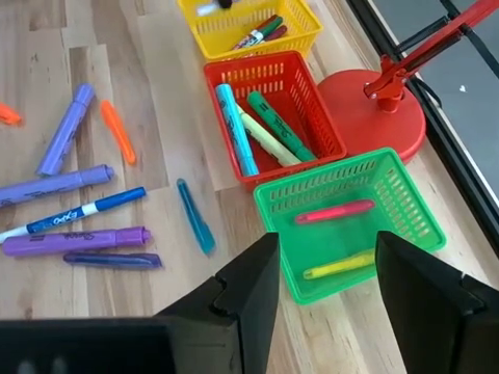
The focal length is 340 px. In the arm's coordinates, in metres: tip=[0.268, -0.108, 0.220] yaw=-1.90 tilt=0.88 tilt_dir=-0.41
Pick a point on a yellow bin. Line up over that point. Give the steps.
Yellow bin: at (225, 26)
Going straight down, the gripper lands at: (288, 329)
Offset right in the picture ≈ -0.096 m
Offset up in the picture ≈ 0.384 m
Picture right, in the arm's axes = (cos(yaw), sin(yaw)) = (cos(-1.90), sin(-1.90)) = (-0.323, -0.946)
Picture up, in the arm's axes = (-sin(yaw), cos(yaw)) = (0.946, -0.323)
Move = offset right * picture right + offset up * picture up = -0.096 * (-0.323, -0.946) + 0.384 * (0.946, -0.323) = (0.394, -0.033) m
Target = tip + move = (0.268, -0.108) + (0.394, -0.033) = (0.662, -0.141) m
Length of the move = sqrt(0.394^2 + (-0.033)^2) = 0.395 m
Lined up before moving (within 0.02 m)? 0.395 >= 0.02, so no
